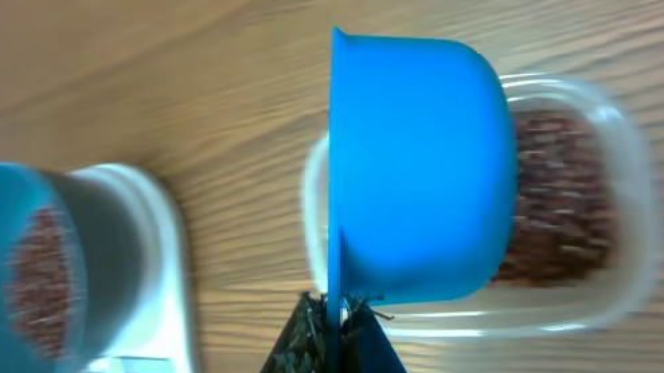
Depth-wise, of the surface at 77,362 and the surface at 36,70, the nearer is the surface at 77,362.
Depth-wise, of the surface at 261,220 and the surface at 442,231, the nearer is the surface at 442,231.
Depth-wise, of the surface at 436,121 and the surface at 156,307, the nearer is the surface at 436,121.
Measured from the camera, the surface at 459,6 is 270 mm away.
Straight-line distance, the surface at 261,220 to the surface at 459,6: 206 mm.
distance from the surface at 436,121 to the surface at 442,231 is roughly 26 mm
